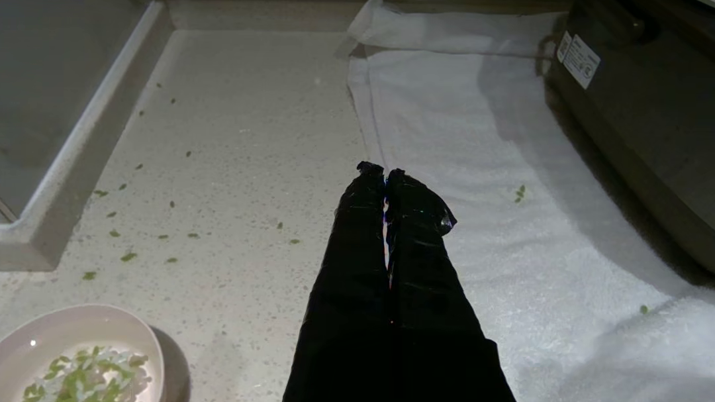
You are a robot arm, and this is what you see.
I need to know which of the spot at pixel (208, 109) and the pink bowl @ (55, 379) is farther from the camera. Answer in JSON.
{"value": "spot at pixel (208, 109)"}

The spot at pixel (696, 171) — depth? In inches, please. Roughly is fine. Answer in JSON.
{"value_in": 13}

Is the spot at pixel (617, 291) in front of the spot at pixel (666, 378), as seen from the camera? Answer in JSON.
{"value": false}

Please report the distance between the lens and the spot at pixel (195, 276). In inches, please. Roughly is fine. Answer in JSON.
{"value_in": 14}

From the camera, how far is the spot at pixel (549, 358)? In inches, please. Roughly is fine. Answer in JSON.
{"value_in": 12}

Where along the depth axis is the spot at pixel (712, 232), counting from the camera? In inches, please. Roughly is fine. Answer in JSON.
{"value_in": 13}

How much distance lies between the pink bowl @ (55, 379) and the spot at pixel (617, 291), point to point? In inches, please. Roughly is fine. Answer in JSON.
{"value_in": 17}

